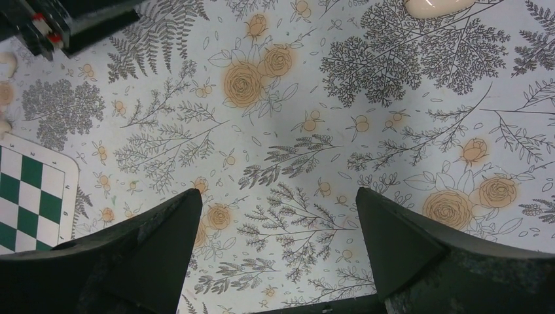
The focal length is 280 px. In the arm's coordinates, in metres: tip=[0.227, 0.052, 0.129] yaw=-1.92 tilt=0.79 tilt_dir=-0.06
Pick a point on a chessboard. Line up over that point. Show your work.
Chessboard: at (39, 171)
Where the gripper would land: (317, 162)
Gap right in the image ~ -0.365 m
Gap up in the image ~ -0.022 m
Image right, in the arm's axes = (cos(yaw), sin(yaw)) = (cos(-1.92), sin(-1.92)) = (-0.342, -0.940)
Image up, in the arm's axes = (-sin(yaw), cos(yaw)) = (0.940, -0.342)
Move = gap right * image right + gap up * image up = -0.365 * (-0.342, -0.940) + (-0.022) * (0.940, -0.342) = (0.104, 0.351) m
Target = tip + move = (0.227, 0.052) + (0.104, 0.351) = (0.331, 0.403) m
Length of the move = sqrt(0.104**2 + 0.351**2) = 0.366 m
Lined up to begin with (within 0.02 m)? 0.366 >= 0.02, so no
